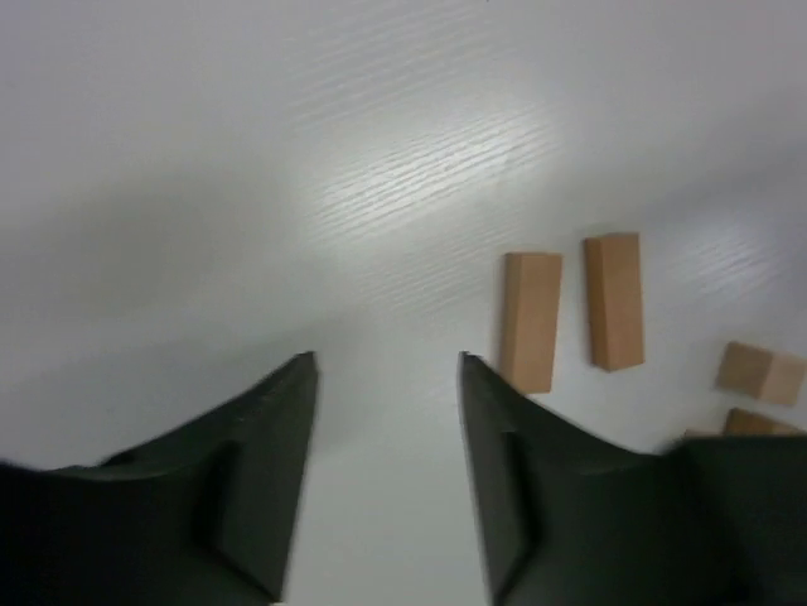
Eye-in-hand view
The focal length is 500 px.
Determine if the end effector, advanced 10 cm along its pointing direction, would still be short of the tan cube seen at (760, 373). Answer yes or no.
no
Determine the left-right offset of the larger tan block seen at (531, 272) from the fingertips. Answer in centimetres.
6.9 right
I need the approach-axis distance from the fingertips to the larger tan block seen at (531, 272). Answer in centimetres.
9.0
How far apart sideways are the gripper tips and the tan cube seen at (760, 373), and in what direction? Answer in centimetres.
21.3 right
